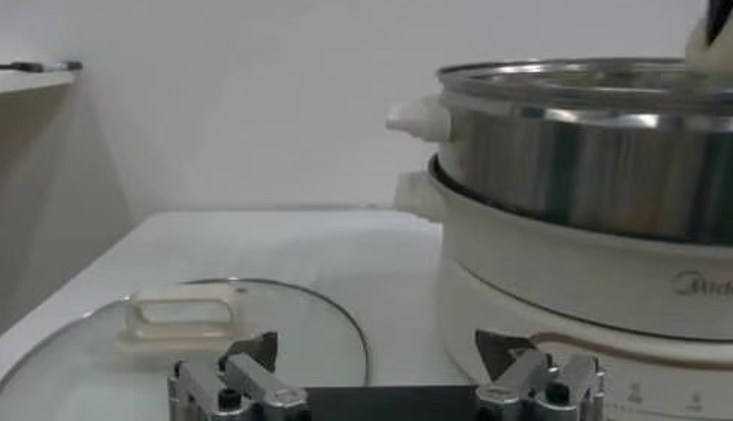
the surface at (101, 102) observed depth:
701 mm
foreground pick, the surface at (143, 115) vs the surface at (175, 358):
the surface at (175, 358)
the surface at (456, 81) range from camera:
315 mm
